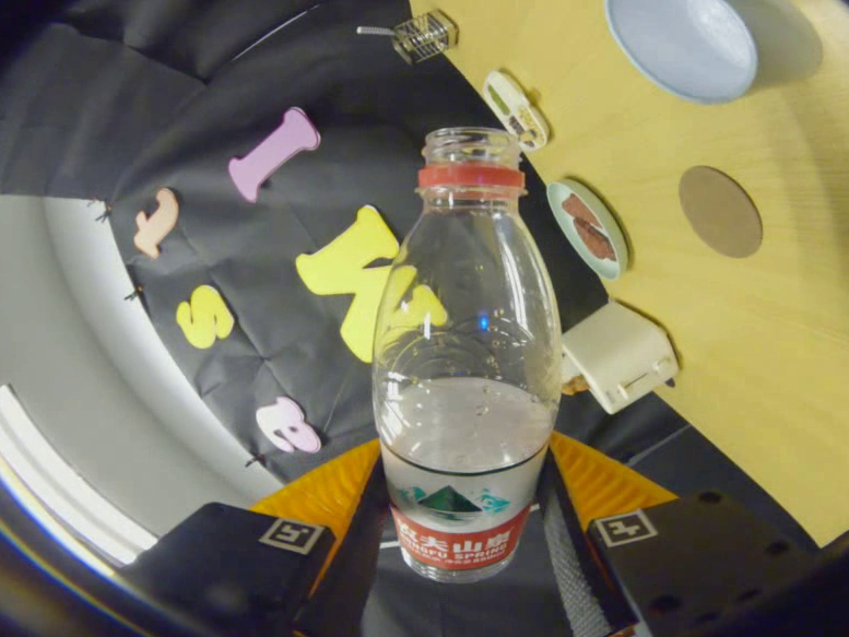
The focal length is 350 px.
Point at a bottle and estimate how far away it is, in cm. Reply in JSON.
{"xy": [464, 374], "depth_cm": 8.9}
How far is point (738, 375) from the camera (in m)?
0.33
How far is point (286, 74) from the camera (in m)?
0.67
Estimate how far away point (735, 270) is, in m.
0.26
